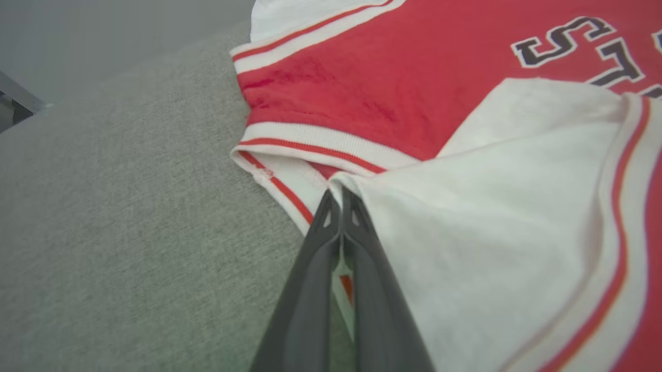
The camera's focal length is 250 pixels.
Of the spot at (386, 151) and the garment at (517, 217), which has the smaller depth? Return JSON.
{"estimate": "garment at (517, 217)"}
Which one is more distant from the lens: the spot at (518, 17) or the spot at (167, 61)? Return JSON.
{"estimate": "spot at (167, 61)"}
Which is closer: the spot at (291, 93), the spot at (546, 272)? Return JSON.
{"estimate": "spot at (546, 272)"}
I want to know how far the spot at (370, 310) is from the camera. In cm, please. Return JSON.
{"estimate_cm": 6.2}
depth of the spot at (487, 214)
In cm, please. Return JSON.
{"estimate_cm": 9.1}
